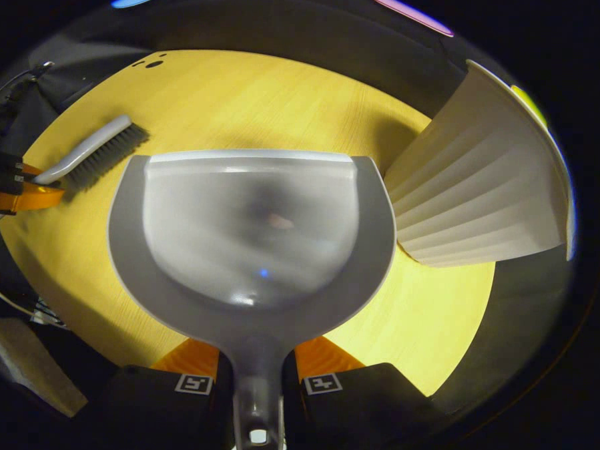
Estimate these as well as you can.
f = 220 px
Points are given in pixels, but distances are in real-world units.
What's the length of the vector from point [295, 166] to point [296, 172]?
0.006 m
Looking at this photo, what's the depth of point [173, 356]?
0.073 m
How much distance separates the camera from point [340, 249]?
0.163 m
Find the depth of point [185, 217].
0.143 m
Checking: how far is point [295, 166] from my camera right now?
0.165 m
